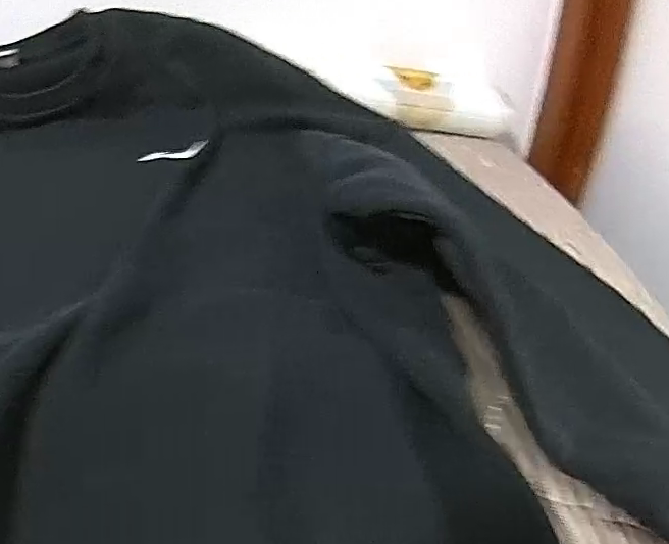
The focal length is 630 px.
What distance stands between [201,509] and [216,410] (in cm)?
4.2

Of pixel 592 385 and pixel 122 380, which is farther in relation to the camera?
pixel 592 385

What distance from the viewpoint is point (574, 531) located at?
0.227 m

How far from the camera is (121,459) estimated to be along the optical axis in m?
0.188

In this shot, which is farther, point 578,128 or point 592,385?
point 578,128

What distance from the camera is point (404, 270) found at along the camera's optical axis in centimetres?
31.9

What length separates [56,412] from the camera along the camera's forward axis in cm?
19.6

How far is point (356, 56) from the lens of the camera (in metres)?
0.558

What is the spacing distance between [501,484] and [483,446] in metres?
0.017

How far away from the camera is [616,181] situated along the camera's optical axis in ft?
2.020

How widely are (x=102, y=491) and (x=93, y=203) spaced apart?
209 mm

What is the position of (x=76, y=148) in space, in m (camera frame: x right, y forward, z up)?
(-0.171, 0.405, 0.092)

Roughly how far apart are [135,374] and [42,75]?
13.01 inches

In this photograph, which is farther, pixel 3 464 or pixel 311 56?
pixel 311 56

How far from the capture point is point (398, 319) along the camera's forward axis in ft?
0.918

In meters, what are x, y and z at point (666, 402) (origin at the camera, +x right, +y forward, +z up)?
(0.187, 0.309, -0.057)

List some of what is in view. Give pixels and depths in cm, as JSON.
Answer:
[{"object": "black sweatshirt", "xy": [73, 413], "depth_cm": 19.8}]

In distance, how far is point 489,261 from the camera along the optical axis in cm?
27.2
